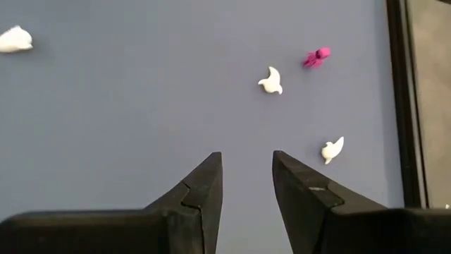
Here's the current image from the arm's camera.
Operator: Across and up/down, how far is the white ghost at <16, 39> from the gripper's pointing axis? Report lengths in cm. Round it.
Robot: 18 cm to the left and 6 cm up
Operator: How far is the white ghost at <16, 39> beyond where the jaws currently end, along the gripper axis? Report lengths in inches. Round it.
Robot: 4 in
